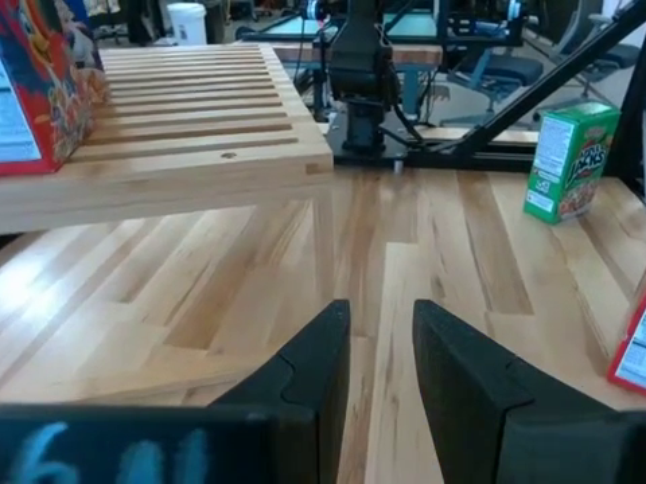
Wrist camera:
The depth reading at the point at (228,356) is 13 inches.
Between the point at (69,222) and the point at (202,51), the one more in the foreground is the point at (69,222).
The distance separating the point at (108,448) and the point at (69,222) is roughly 9 inches.
